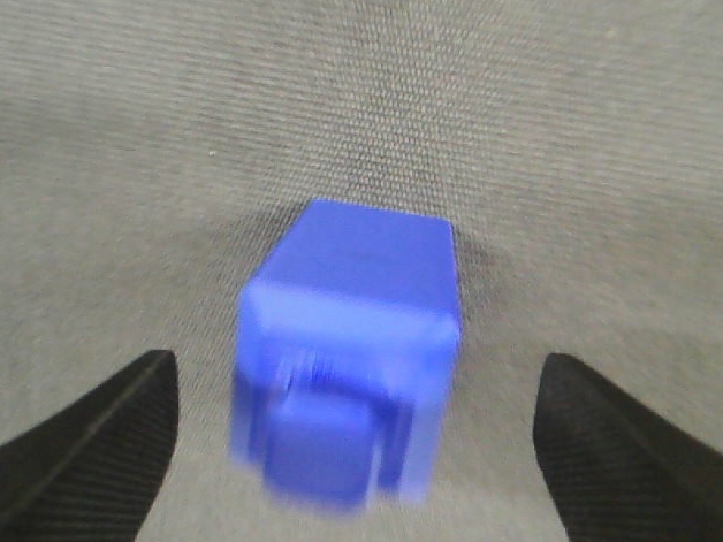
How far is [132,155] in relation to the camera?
0.195 metres

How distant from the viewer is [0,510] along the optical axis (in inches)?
2.75

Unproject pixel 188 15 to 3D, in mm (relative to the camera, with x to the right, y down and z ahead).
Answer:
(-54, -80, 177)

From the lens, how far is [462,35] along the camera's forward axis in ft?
0.550

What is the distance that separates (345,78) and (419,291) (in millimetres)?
84

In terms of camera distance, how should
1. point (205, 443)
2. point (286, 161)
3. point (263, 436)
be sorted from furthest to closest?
point (205, 443)
point (286, 161)
point (263, 436)

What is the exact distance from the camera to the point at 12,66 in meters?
0.190

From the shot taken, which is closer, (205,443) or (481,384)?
(481,384)

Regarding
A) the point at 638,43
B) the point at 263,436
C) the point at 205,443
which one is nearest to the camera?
the point at 263,436

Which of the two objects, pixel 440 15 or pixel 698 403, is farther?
pixel 698 403

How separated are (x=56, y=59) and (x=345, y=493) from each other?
0.166m

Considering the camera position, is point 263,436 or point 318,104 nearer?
point 263,436

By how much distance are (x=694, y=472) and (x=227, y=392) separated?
0.177m

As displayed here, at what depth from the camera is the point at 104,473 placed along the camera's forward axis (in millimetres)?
87

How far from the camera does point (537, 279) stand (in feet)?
0.623

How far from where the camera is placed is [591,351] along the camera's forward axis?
19.6cm

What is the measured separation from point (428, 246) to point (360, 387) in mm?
50

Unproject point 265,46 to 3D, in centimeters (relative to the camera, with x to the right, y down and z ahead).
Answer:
(-3.0, -7.0, 17.7)

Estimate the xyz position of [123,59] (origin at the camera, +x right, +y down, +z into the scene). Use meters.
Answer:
(-0.077, -0.069, 0.184)

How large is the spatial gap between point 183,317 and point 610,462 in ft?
0.536

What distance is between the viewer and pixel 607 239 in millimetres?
182

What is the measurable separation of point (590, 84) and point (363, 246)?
0.085m

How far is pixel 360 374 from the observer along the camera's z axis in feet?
0.390
